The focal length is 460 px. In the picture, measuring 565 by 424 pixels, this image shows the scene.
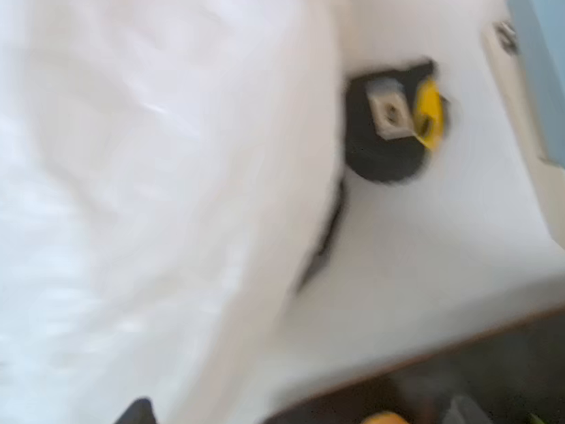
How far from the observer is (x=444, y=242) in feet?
0.852

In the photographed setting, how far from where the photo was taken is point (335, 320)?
252mm

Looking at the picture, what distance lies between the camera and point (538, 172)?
0.251 metres

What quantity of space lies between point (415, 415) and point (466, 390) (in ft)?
0.086

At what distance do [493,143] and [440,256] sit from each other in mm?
77

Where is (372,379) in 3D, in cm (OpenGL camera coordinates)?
(4.3, -7.3, -22.3)

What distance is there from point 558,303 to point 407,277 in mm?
78

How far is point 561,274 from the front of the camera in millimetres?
247

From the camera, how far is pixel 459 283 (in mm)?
252

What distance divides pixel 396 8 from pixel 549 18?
0.114m

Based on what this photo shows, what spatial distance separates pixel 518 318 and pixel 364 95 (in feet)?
0.457

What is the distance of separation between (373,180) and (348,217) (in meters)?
0.025

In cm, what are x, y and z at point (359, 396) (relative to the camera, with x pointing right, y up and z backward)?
(3.7, -7.9, -22.1)

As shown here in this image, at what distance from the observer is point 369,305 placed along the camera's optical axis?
253 mm

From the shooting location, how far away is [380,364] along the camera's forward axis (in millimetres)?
243

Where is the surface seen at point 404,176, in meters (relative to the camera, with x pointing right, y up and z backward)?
(0.071, 0.020, -0.263)

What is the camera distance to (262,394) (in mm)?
245

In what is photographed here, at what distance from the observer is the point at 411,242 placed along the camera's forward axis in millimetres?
262
